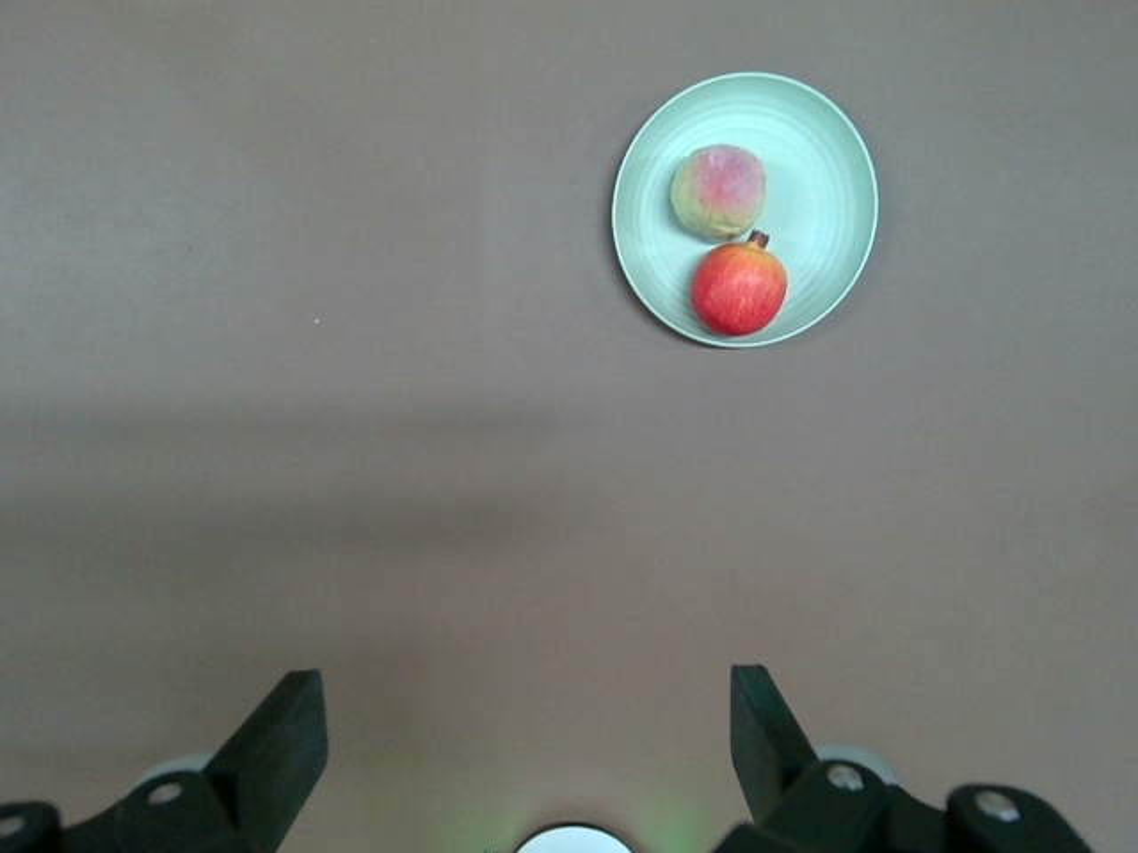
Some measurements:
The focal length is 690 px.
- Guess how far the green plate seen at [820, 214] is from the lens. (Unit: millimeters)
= 598
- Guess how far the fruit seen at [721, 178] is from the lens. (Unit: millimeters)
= 539
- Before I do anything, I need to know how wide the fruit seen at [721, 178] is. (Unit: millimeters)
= 75
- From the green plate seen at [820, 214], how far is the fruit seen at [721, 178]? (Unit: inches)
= 5
